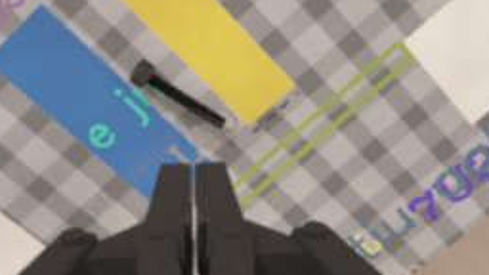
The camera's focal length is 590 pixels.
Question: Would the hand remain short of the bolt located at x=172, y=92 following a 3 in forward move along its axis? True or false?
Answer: true

